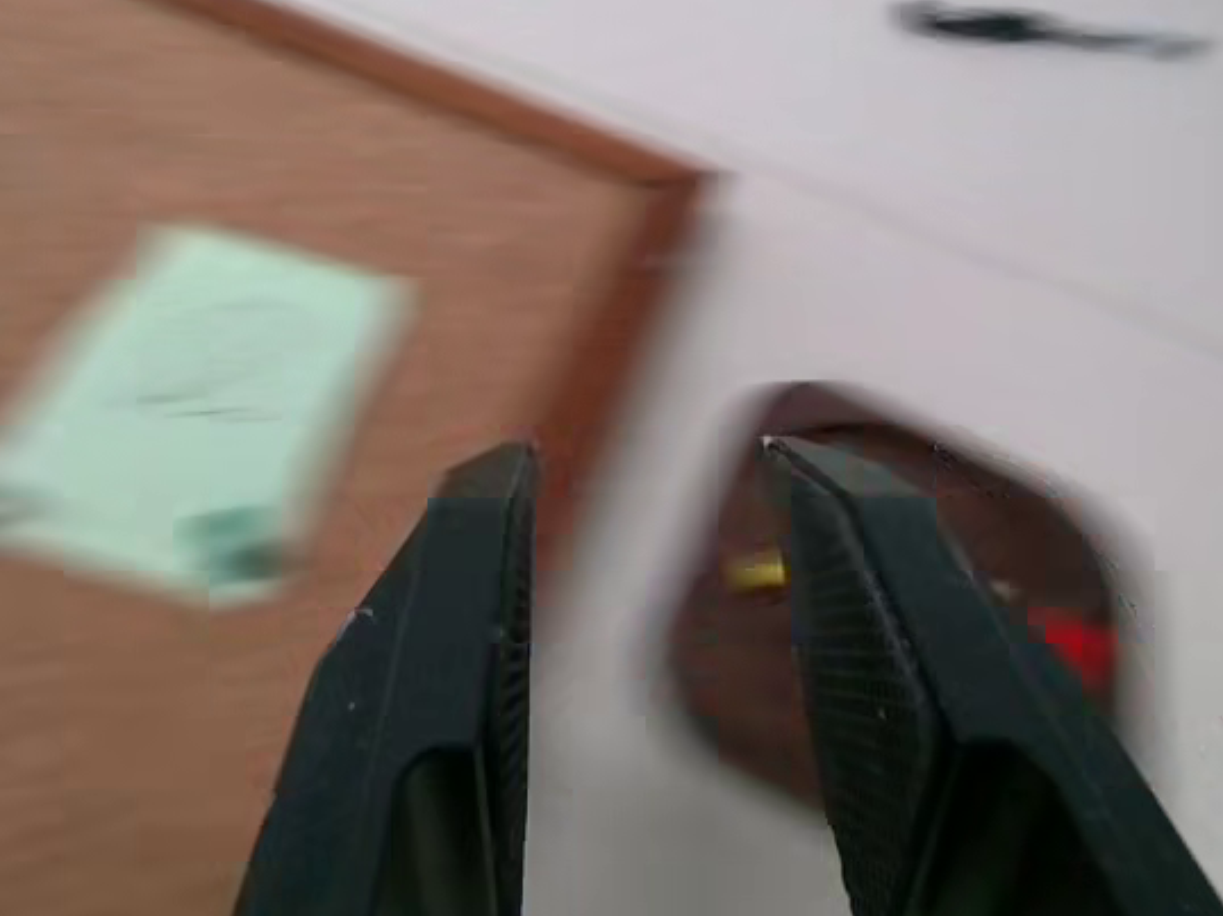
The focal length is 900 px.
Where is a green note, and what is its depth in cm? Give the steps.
Pixel: (160, 455)
Opposite edges: (44, 363), (339, 456)
Apparent size = √((339 - 44)² + (456 - 363)²) = 309 px
True size ≈ 5.6 cm
Depth = focal length · true size / apparent size = 900 · 5.6 / 309 = 16.3 cm
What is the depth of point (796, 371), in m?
0.216
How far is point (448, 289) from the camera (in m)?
0.194
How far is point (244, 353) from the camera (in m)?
0.170
